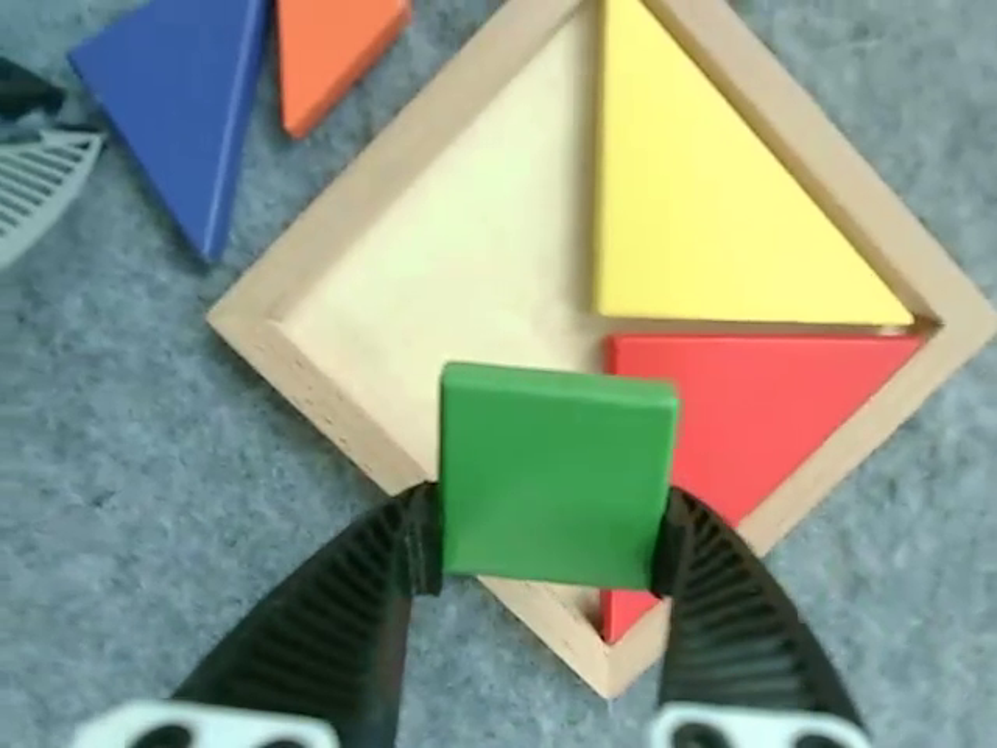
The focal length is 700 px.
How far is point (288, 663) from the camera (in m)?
0.08
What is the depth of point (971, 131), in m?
0.16
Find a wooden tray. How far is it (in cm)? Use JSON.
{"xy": [313, 382], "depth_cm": 14.5}
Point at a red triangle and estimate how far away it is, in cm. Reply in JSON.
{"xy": [779, 405], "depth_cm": 15.2}
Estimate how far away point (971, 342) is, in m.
0.15
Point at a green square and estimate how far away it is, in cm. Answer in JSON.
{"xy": [556, 469], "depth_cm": 10.9}
